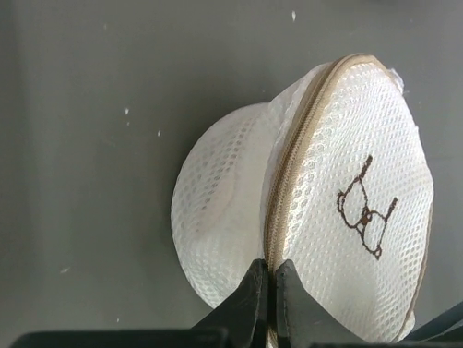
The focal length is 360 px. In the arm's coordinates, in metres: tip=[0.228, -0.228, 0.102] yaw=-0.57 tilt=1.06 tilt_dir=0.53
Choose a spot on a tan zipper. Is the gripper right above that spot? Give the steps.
Tan zipper: pixel (317, 94)
Where the gripper would land: (229, 262)
Gap right in the image ≈ 0.008 m
Gap up in the image ≈ 0.069 m
Image right, in the arm's axes = (cos(yaw), sin(yaw)) = (cos(-0.57), sin(-0.57)) = (0.842, -0.540)
Image up, in the arm's axes = (-sin(yaw), cos(yaw)) = (0.540, 0.842)
Move = gap right * image right + gap up * image up = 0.008 * (0.842, -0.540) + 0.069 * (0.540, 0.842) = (0.044, 0.054) m
New position = tip + move = (0.228, -0.228) + (0.044, 0.054) = (0.272, -0.174) m
Distance to move = sqrt(0.044^2 + 0.054^2) = 0.070 m
Lined up (within 0.02 m)? 0.070 >= 0.02, so no
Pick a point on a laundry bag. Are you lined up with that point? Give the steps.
Laundry bag: pixel (314, 177)
Where the gripper would land: (229, 262)
Gap right in the image ≈ 0.013 m
Gap up in the image ≈ 0.038 m
Image right, in the arm's axes = (cos(yaw), sin(yaw)) = (cos(-0.57), sin(-0.57)) = (0.842, -0.540)
Image up, in the arm's axes = (-sin(yaw), cos(yaw)) = (0.540, 0.842)
Move = gap right * image right + gap up * image up = 0.013 * (0.842, -0.540) + 0.038 * (0.540, 0.842) = (0.031, 0.025) m
New position = tip + move = (0.228, -0.228) + (0.031, 0.025) = (0.259, -0.203) m
Distance to move = sqrt(0.031^2 + 0.025^2) = 0.040 m
Lined up (within 0.02 m)? 0.040 >= 0.02, so no
